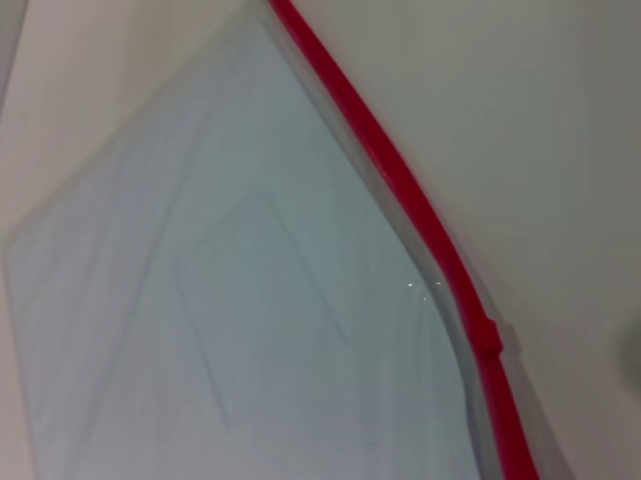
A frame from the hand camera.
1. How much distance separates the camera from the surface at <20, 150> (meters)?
Around 0.454 m.
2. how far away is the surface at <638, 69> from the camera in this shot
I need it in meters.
Around 0.209 m.
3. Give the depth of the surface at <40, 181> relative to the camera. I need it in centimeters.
Around 42.3 cm.
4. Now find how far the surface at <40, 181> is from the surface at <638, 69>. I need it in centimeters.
Around 36.7 cm.
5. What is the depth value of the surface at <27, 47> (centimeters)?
Around 50.0 cm.
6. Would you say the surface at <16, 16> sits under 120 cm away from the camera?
Yes.
